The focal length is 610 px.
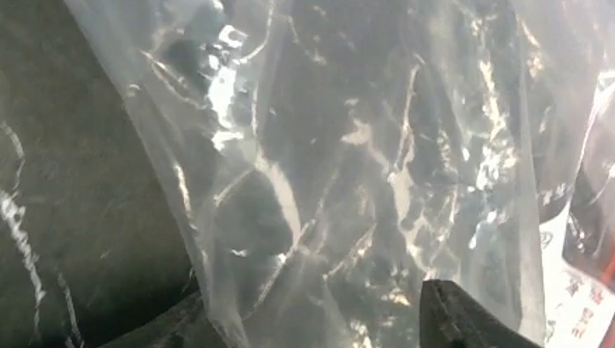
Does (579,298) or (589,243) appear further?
(589,243)

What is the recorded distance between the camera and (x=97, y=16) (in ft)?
0.49

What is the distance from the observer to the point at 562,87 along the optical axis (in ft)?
0.86

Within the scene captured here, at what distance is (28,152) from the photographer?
0.14m

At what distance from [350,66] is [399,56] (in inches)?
0.86

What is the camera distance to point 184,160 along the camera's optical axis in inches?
6.36

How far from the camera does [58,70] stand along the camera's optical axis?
144mm

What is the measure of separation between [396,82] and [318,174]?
46 millimetres

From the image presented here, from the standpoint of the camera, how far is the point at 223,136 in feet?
0.55

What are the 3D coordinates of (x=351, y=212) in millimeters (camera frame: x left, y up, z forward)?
(-14, -12, 187)

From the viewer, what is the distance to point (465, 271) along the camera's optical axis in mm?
214

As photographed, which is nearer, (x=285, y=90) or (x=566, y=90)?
(x=285, y=90)

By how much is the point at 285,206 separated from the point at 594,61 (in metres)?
0.18

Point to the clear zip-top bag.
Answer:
(368, 132)

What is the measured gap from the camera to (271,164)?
0.569 ft

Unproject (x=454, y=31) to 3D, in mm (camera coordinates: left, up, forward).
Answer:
(-54, 52, 222)

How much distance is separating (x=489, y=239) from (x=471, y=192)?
2.0 centimetres

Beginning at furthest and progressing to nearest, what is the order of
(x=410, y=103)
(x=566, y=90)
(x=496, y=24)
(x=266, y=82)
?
(x=566, y=90) → (x=496, y=24) → (x=410, y=103) → (x=266, y=82)
